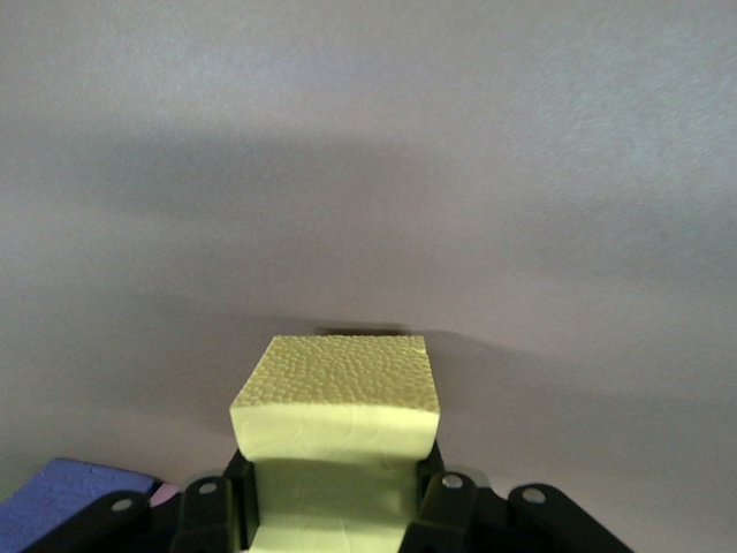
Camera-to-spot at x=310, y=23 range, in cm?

16.5 cm

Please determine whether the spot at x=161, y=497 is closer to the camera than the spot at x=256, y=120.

no

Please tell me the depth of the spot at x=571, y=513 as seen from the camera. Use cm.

10.0 cm

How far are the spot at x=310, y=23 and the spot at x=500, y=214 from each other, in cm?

10.2 cm

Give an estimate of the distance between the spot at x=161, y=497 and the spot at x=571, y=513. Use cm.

21.4 cm

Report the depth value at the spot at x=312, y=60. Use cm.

16.9 cm

